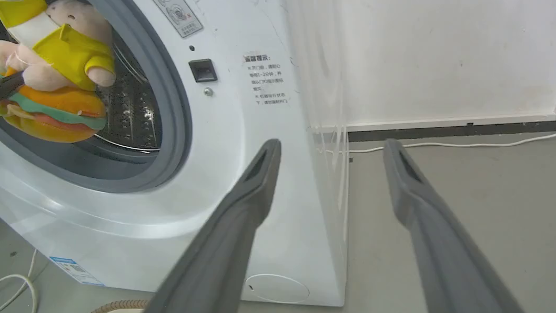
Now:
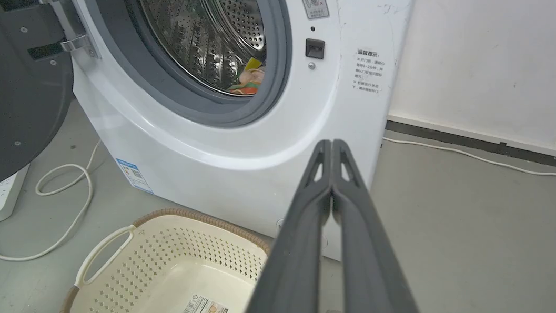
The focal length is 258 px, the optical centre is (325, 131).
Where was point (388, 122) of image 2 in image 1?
[351, 133]
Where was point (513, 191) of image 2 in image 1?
[495, 168]
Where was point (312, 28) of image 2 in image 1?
[191, 48]
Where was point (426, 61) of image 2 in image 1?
[369, 64]
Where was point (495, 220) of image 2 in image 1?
[486, 204]
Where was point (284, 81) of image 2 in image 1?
[188, 119]
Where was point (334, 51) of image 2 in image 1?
[222, 67]
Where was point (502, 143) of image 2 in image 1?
[469, 123]
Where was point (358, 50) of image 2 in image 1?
[245, 58]
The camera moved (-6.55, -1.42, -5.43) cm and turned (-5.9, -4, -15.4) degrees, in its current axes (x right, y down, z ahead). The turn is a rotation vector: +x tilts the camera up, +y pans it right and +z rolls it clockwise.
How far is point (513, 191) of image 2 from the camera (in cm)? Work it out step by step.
Same point in image 1: (495, 168)
Lens distortion: small
With the camera's turn undone = (495, 168) rotated by (5.9, 4, 15.4) degrees = (505, 190)
Parallax in x = 505 - 513 = -8 px, too small to triangulate
Depth ~ 74.2 cm
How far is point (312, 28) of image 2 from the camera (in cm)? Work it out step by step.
Same point in image 1: (191, 48)
Lens distortion: small
With the camera's turn undone = (191, 48) rotated by (5.9, 4, 15.4) degrees = (238, -10)
Parallax in x = 238 - 312 = -74 px
Pixels from centre = 238 - 325 = -87 px
Depth = (focal length * move right - pixels from centre * move ahead) / parallax = (258 * (-6.55) - (-87) * (-5.43)) / (-74) = (-1689.9 - 472.41) / (-74) = -2162.31 / (-74) = 29.2 cm
